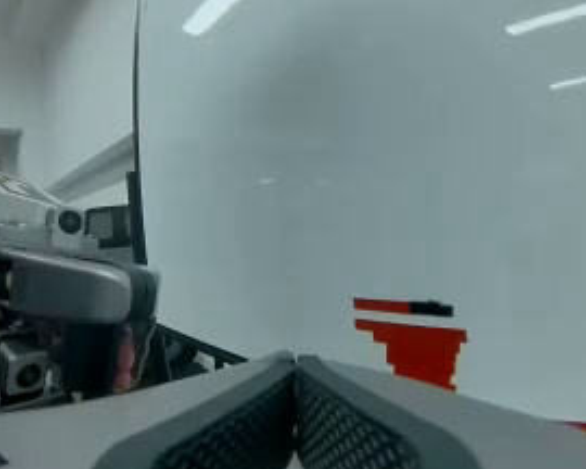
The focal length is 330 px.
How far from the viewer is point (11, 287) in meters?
0.142

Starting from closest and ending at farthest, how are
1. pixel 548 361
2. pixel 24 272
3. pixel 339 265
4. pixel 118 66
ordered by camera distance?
pixel 24 272 < pixel 548 361 < pixel 339 265 < pixel 118 66

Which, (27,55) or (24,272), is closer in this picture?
(24,272)

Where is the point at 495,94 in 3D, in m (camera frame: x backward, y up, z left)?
(-0.213, 0.106, -0.157)

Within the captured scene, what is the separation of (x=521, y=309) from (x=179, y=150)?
1.705 feet

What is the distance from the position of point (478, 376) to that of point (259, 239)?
288 mm

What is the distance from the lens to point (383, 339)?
1.042 ft

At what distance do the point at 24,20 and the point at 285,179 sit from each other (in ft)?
12.077

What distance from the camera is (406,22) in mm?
248

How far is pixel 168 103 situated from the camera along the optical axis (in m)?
0.537

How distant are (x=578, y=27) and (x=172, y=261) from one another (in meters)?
0.623

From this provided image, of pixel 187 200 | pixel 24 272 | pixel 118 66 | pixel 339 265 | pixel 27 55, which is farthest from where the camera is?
pixel 27 55

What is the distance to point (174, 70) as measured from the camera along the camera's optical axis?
516 millimetres

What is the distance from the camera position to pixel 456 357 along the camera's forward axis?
0.267 metres

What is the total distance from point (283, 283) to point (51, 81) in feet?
11.194

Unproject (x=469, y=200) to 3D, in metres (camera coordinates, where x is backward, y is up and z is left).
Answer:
(-0.244, 0.026, -0.143)

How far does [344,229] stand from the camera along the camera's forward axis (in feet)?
1.088

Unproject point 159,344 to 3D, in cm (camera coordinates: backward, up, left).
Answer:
(-71.5, -25.3, 30.5)

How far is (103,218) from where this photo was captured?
4.870ft

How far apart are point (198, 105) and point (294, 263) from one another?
29.1cm

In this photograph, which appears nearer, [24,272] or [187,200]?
[24,272]

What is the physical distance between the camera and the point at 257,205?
1.358ft
